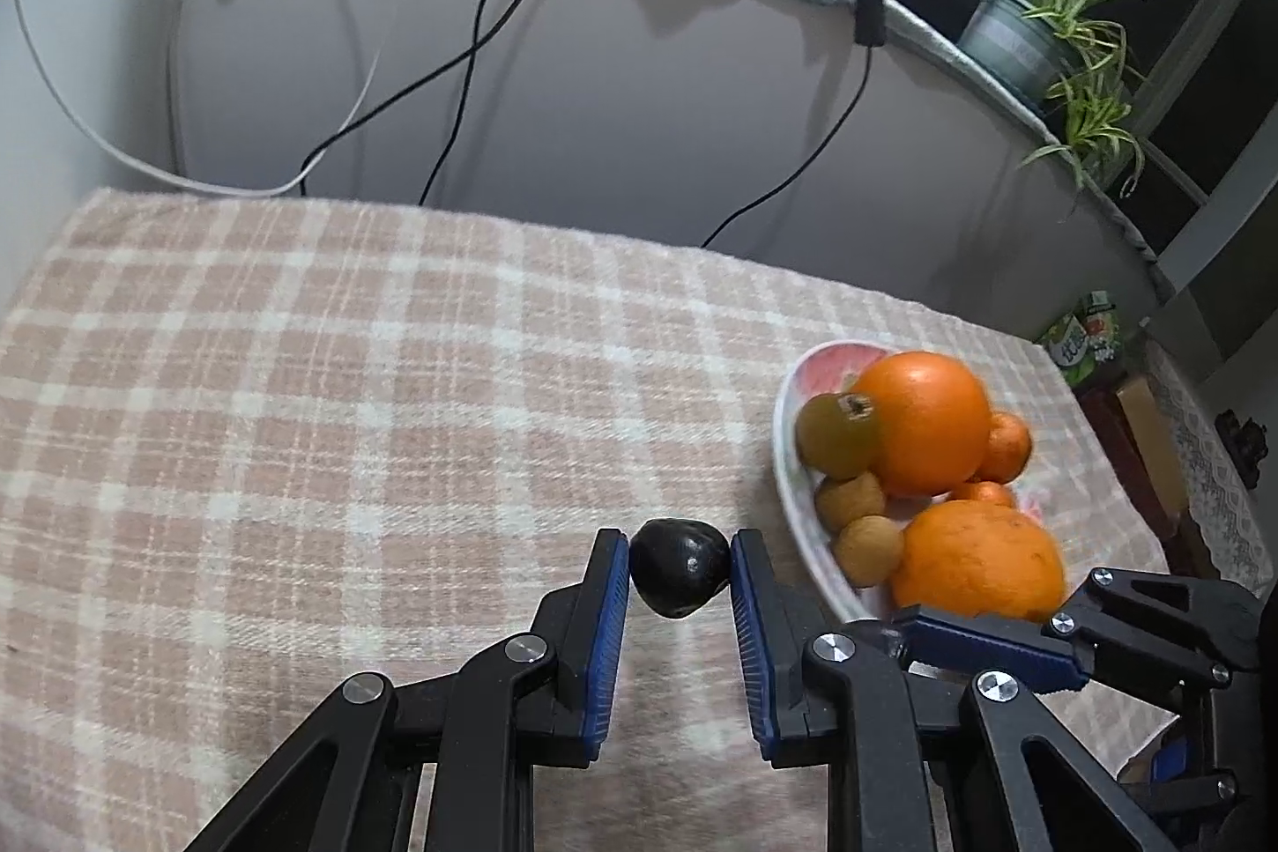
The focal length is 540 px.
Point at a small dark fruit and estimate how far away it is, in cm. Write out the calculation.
Location: (678, 558)
Edge pixels: (679, 519), (679, 618)
Size in the image = 618 − 519 = 99 px
Actual size ≈ 2.3 cm
Depth = focal length × actual size ÷ size in the image = 540 × 2.3 ÷ 99 = 12.5 cm
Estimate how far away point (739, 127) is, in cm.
39.8
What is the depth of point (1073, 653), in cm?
10.4
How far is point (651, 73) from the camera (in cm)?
34.3
